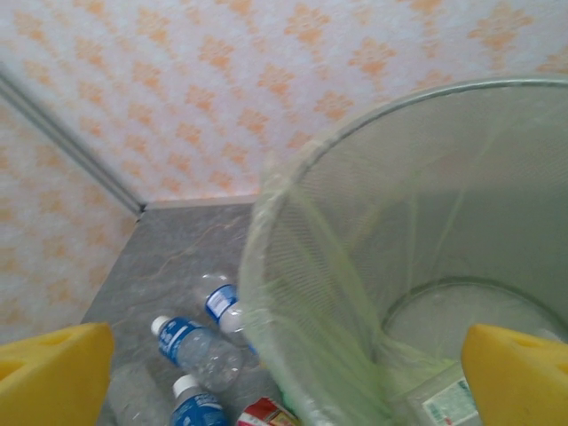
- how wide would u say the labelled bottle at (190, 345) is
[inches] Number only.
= 2.4
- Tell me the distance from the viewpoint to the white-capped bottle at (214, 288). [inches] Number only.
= 21.0
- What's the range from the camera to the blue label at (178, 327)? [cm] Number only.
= 49.8
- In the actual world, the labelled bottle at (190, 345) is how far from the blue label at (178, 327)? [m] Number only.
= 0.037
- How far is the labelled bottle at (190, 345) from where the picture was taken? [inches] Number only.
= 18.7
